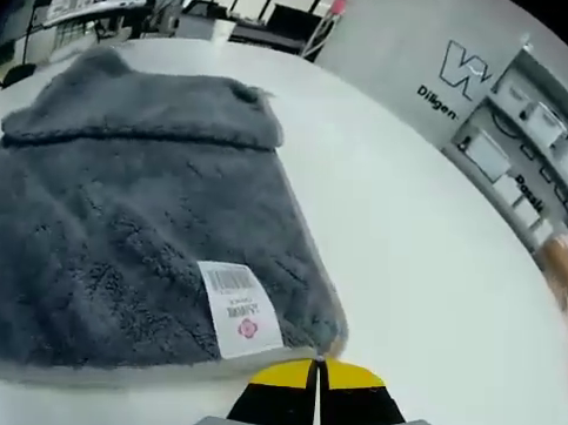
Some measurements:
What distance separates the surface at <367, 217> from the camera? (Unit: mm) 249 mm
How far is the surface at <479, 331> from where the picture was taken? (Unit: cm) 19.8 cm
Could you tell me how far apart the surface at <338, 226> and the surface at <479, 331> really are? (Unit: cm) 21.9 cm
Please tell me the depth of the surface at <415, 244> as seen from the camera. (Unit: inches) 10.2 in
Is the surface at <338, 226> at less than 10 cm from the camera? No
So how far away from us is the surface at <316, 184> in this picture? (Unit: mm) 248 mm
